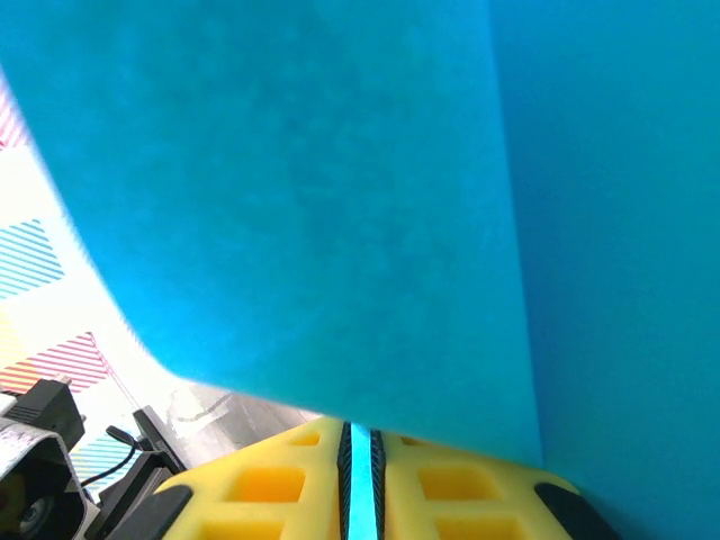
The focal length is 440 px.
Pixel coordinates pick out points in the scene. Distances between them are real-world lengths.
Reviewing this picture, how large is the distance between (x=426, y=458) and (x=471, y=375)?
0.02 m

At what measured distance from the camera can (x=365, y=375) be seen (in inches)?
2.49

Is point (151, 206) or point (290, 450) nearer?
point (151, 206)

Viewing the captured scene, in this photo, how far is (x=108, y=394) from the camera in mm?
679

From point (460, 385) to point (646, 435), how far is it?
0.074ft

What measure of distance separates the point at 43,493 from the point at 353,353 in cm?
10.7

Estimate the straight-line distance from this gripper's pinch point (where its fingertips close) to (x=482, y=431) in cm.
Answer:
3.3

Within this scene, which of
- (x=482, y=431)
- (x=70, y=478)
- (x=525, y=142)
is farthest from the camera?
(x=70, y=478)

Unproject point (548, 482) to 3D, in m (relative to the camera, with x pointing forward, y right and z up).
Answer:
(0.063, 0.028, -0.030)

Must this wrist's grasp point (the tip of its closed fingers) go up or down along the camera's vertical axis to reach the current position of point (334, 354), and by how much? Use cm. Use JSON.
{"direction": "up", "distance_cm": 2.3}

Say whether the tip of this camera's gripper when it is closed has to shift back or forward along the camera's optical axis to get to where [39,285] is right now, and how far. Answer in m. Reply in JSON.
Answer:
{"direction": "forward", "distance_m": 0.491}

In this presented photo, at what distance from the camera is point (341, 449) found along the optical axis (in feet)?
0.25

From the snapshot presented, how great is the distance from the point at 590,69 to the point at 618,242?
1.7 centimetres

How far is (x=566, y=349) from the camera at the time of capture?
0.05m

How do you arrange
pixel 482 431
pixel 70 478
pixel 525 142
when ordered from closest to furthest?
1. pixel 525 142
2. pixel 482 431
3. pixel 70 478

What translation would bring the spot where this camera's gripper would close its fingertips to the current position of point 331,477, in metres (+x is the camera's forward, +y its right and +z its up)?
(-0.027, -0.005, 0.004)

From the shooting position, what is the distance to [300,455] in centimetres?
7.2

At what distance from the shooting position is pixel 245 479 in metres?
0.07

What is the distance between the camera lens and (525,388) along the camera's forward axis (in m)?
0.06

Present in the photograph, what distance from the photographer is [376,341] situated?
0.06m

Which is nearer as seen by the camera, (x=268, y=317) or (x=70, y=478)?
(x=268, y=317)

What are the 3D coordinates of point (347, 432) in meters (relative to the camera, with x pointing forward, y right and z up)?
(0.085, -0.001, -0.031)

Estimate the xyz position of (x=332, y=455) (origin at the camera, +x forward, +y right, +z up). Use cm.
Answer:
(7.2, -0.4, -3.0)

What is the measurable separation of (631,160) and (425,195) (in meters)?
0.02

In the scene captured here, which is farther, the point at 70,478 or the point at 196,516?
the point at 70,478

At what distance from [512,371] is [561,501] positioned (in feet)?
0.06

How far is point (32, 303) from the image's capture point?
0.58 m
